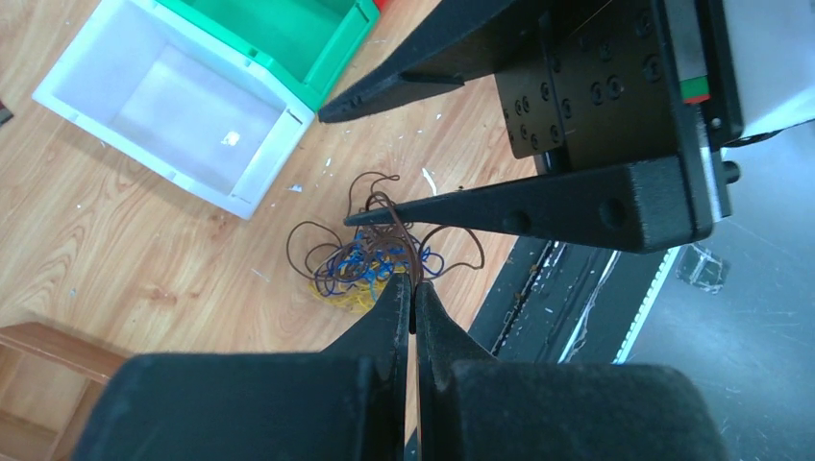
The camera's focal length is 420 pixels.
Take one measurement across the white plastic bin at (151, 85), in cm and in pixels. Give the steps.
Real span ≈ 11.8 cm
Opposite edges: (139, 161), (214, 39)
Apparent span = √((214 - 139)² + (161 - 39)²) = 143 px
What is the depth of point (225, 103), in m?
0.415
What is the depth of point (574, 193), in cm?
10.8
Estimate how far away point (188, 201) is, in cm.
40.9
